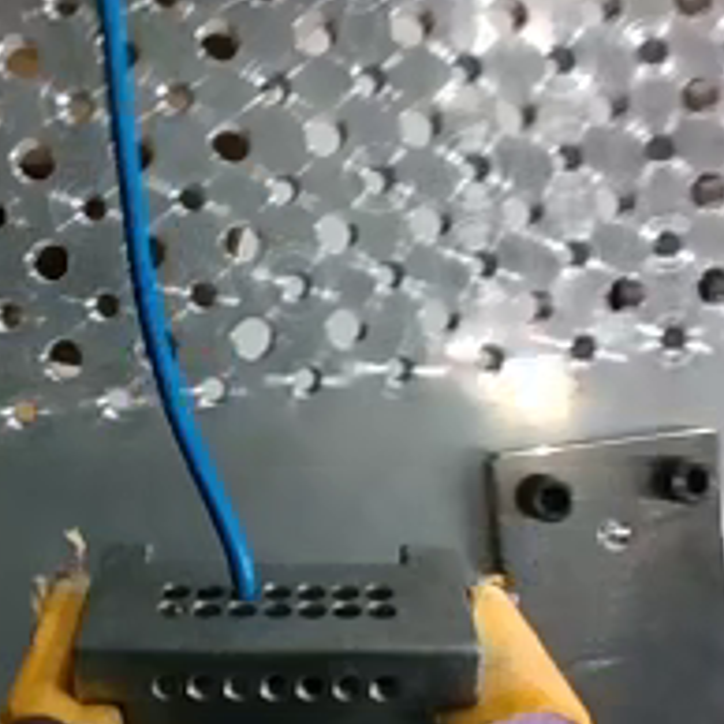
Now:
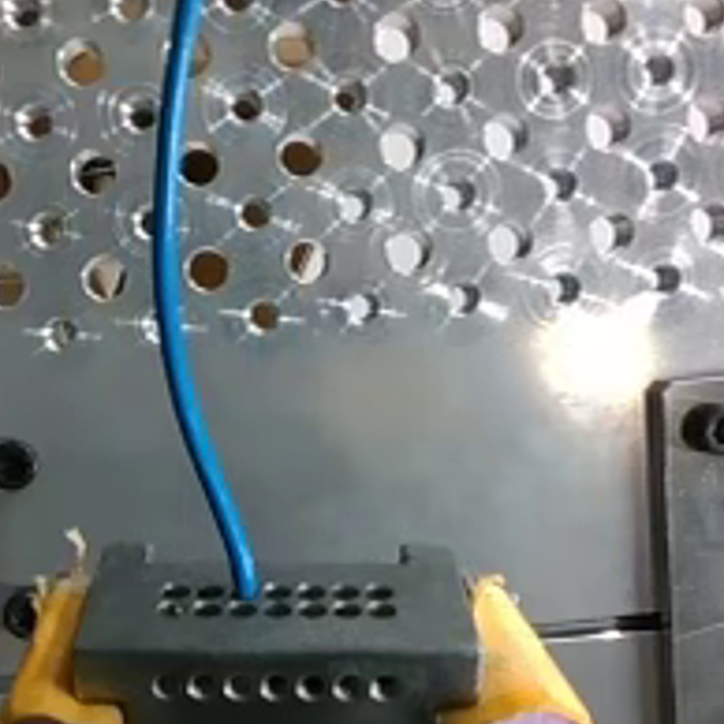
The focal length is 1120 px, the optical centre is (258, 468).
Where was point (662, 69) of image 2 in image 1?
[479, 166]
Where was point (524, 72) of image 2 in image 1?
[353, 171]
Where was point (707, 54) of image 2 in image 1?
[519, 151]
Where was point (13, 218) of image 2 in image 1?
out of view
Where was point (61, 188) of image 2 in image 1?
out of view
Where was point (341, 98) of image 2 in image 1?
[184, 198]
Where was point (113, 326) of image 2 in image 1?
out of view
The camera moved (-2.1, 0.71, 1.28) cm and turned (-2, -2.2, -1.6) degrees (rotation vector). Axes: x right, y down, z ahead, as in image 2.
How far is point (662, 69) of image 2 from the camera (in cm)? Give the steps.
In image 1: (479, 166)
Lens distortion: small
With the camera's turn undone = (479, 166) rotated by (2, 2.2, 1.6) degrees = (536, 128)
Parallax in x = 536 - 662 = -126 px
Pixels from centre = 536 - 258 = 278 px
Depth = (focal length · move right - pixels from centre · move ahead) / parallax = (1120 · (-2.1) - 278 · 1.28) / (-126) = (-2352 - 355.84) / (-126) = -2707.84 / (-126) = 21.5 cm
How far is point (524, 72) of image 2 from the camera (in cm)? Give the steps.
In image 1: (353, 171)
Lens distortion: small
With the camera's turn undone = (353, 171) rotated by (2, 2.2, 1.6) degrees = (407, 131)
Parallax in x = 407 - 524 = -117 px
Pixels from centre = 407 - 258 = 149 px
Depth = (focal length · move right - pixels from centre · move ahead) / parallax = (1120 · (-2.1) - 149 · 1.28) / (-117) = (-2352 - 190.72) / (-117) = -2542.72 / (-117) = 21.7 cm
